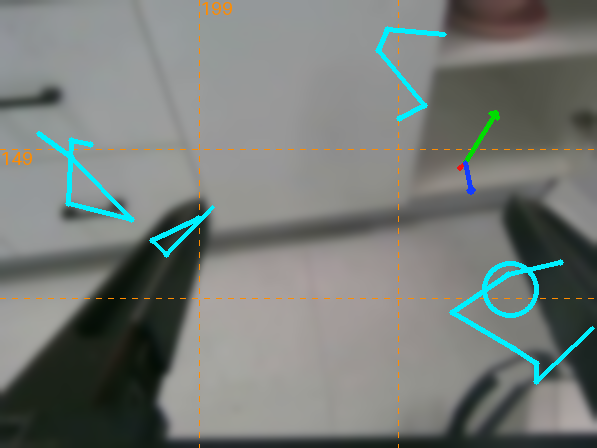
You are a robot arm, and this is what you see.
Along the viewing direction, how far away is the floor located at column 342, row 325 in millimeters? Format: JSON {"result_mm": 771}
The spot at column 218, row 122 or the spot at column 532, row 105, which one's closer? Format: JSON {"result": "spot at column 218, row 122"}
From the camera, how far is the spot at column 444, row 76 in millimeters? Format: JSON {"result_mm": 1092}
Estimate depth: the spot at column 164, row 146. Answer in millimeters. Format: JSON {"result_mm": 644}
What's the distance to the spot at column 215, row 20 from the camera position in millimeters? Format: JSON {"result_mm": 514}
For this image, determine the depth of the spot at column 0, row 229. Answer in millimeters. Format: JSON {"result_mm": 737}
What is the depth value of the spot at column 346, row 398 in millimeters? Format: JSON {"result_mm": 684}
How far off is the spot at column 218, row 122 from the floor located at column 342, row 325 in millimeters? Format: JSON {"result_mm": 428}
